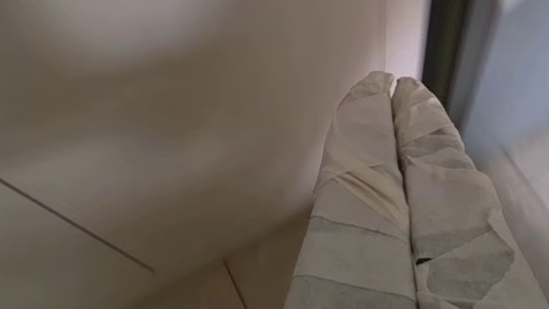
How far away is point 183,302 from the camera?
1.14 meters

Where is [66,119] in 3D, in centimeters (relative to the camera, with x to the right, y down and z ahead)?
(-19.8, -3.5, 58.5)

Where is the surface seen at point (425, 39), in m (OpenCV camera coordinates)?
(0.216, -0.165, 0.804)

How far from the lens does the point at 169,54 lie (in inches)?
22.47

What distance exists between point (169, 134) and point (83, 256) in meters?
0.27

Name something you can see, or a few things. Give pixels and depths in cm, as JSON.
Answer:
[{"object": "cabinet", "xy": [37, 67], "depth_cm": 51.0}]

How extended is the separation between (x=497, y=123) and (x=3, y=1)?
0.79 m

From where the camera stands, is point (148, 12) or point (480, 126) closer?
point (148, 12)

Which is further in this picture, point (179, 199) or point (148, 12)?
point (179, 199)

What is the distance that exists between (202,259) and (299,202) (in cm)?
21.0

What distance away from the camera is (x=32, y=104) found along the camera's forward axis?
0.55 meters

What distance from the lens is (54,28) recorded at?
48.1cm

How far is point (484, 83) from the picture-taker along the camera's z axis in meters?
0.79

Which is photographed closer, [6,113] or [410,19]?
[6,113]

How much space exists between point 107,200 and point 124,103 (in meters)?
0.20

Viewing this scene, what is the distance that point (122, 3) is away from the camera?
48.9 cm

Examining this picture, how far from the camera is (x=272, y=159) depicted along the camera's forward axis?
0.89m

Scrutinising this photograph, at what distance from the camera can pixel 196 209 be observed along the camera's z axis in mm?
909
